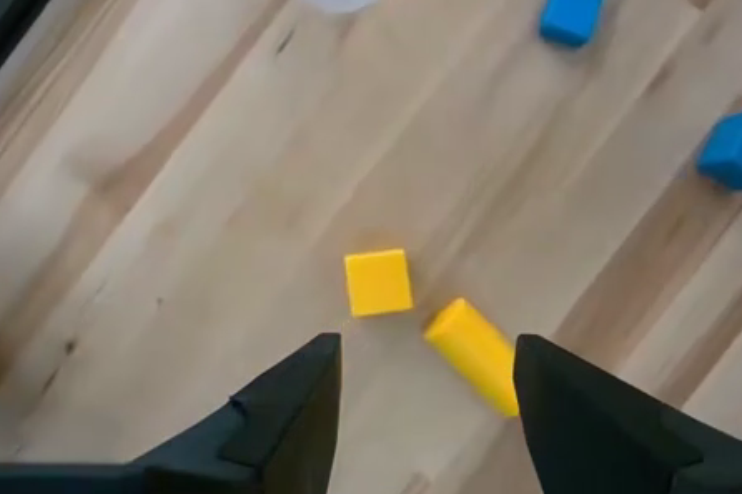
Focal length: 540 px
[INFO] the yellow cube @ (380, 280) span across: 0.03 m
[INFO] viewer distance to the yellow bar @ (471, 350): 0.27 m
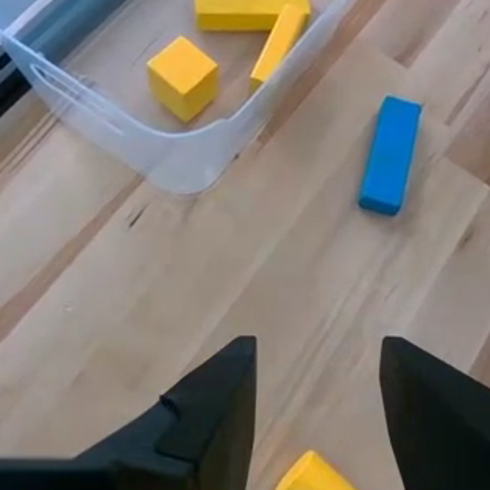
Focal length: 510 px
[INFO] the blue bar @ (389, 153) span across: 0.03 m
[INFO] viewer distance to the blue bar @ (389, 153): 0.31 m
